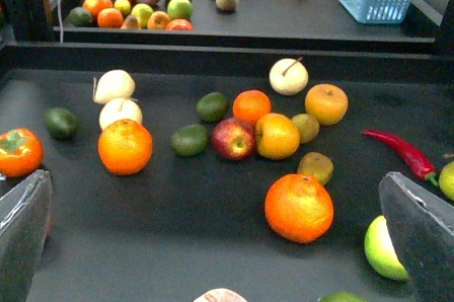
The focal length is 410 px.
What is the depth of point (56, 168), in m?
0.76
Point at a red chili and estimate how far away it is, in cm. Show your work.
Location: (424, 169)
Opposite edges: (377, 131), (435, 177)
Apparent span = √((435 - 377)² + (177 - 131)²) = 74 px
Actual span ≈ 13.7 cm
Distance from the camera = focal length · actual span / apparent span = 410 · 13.7 / 74 = 75.9 cm
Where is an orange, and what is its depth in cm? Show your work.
Location: (299, 212)
Opposite edges: (275, 232), (322, 185)
Apparent span = √((322 - 275)² + (232 - 185)²) = 66 px
Actual span ≈ 9.9 cm
Distance from the camera = focal length · actual span / apparent span = 410 · 9.9 / 66 = 61.5 cm
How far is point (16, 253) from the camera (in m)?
0.08
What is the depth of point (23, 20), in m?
1.06
